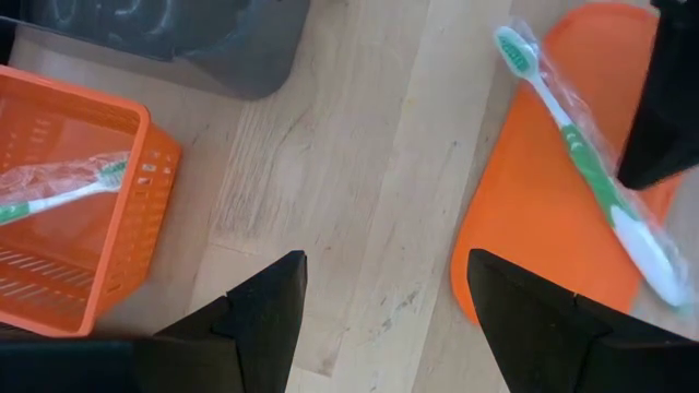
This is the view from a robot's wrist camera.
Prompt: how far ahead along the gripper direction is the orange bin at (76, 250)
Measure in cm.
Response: 9 centimetres

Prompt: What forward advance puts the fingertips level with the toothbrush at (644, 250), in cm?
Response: 7 centimetres

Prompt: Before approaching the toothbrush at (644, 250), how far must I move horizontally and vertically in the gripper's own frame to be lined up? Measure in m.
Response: right by 0.15 metres / down by 0.03 metres

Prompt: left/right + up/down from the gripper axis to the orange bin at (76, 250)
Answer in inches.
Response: left by 7 inches / down by 2 inches

